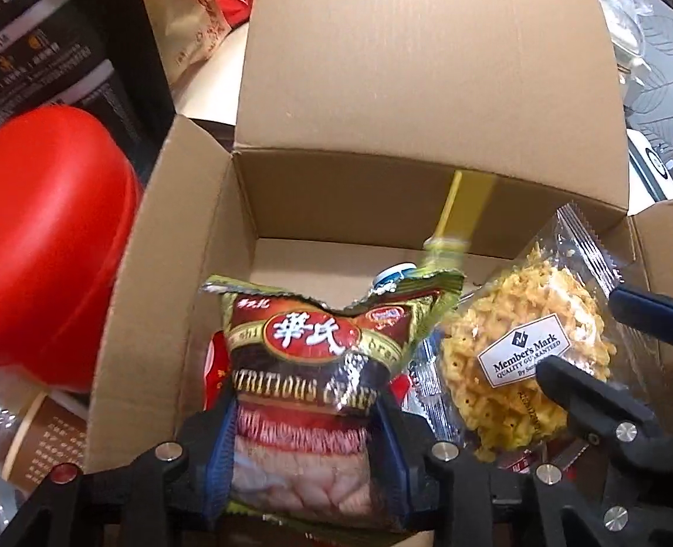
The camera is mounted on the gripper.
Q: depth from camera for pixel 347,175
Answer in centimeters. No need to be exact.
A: approximately 17 centimetres
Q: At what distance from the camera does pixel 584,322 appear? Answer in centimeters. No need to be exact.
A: approximately 13 centimetres
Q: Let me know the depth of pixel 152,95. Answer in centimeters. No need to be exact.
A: approximately 17 centimetres
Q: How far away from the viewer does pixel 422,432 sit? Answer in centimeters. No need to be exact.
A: approximately 8 centimetres
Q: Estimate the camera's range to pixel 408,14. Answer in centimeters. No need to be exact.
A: approximately 15 centimetres
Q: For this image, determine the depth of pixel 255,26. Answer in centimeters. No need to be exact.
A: approximately 15 centimetres
